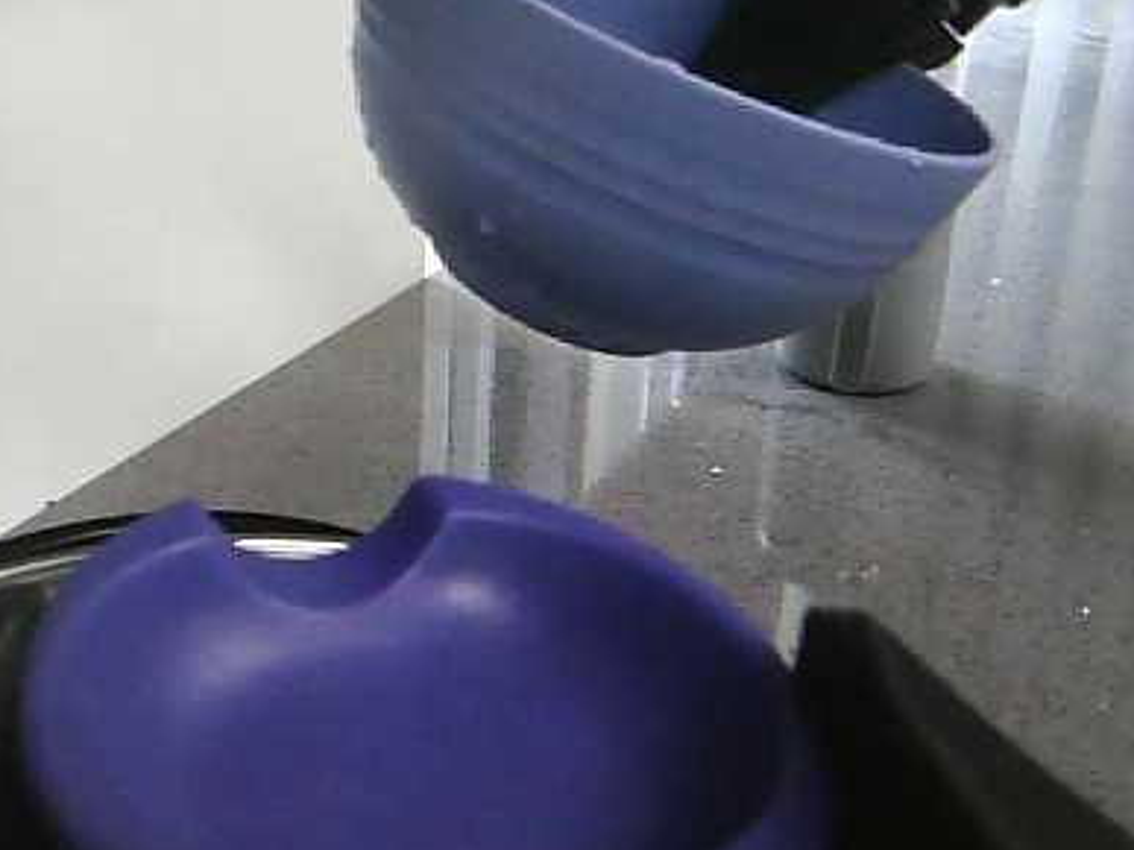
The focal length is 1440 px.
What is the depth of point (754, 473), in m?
0.708
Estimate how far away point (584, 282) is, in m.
0.306
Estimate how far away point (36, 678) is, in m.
0.097
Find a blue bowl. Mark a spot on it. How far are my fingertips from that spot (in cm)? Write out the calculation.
Where the fingertips would meet: pixel (430, 700), depth ≈ 11.6 cm
Blue bowl: pixel (640, 209), depth ≈ 28.9 cm
Forward = object depth - fingertip depth = 28.9 - 11.6 = 17.3 cm
Right of the fingertips ≈ 4.1 cm
Down from the fingertips ≈ -4.9 cm
Distance = √(forward² + right² + down²) = √(17.3² + 4.1² + (-4.9)²) = 18.4 cm
